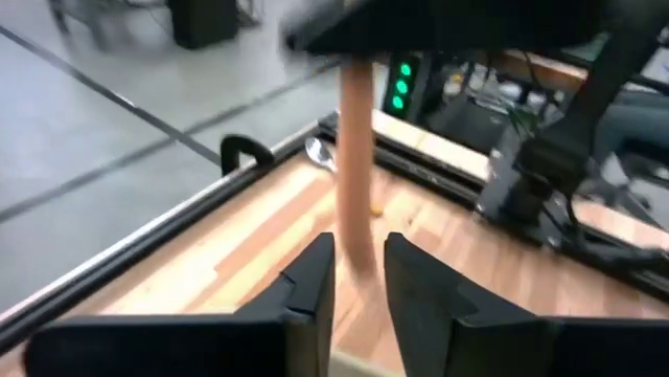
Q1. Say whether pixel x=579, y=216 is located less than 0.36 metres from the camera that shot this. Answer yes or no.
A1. no

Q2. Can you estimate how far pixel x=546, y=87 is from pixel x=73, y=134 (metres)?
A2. about 2.25 metres

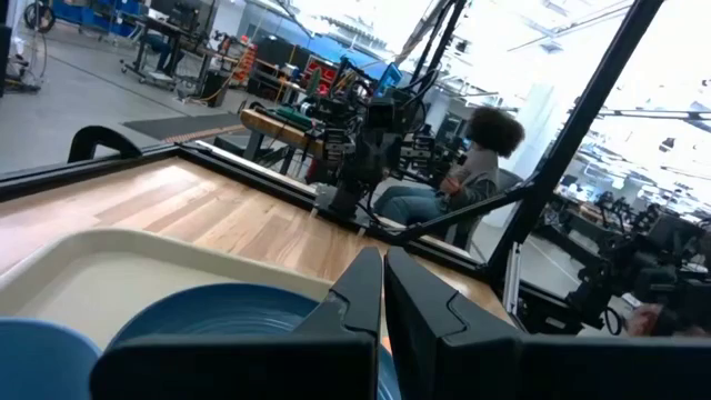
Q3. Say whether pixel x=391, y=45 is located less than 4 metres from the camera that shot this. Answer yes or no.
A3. no

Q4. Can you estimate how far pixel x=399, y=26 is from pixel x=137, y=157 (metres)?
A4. about 4.84 metres

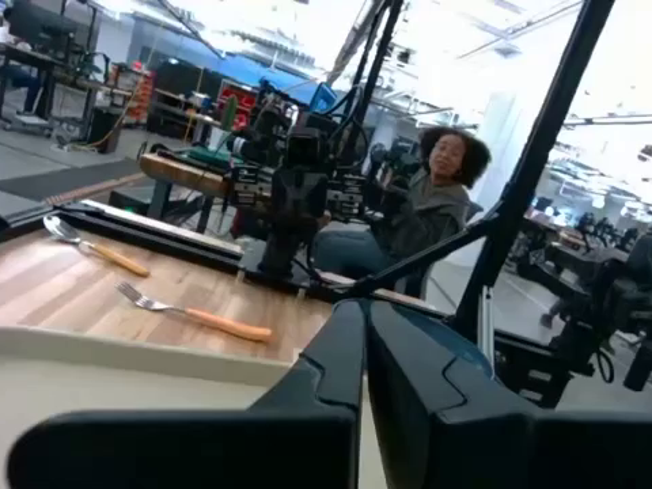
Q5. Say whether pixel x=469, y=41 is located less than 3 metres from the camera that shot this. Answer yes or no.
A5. no

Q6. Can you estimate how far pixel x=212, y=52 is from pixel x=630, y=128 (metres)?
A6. about 4.59 metres

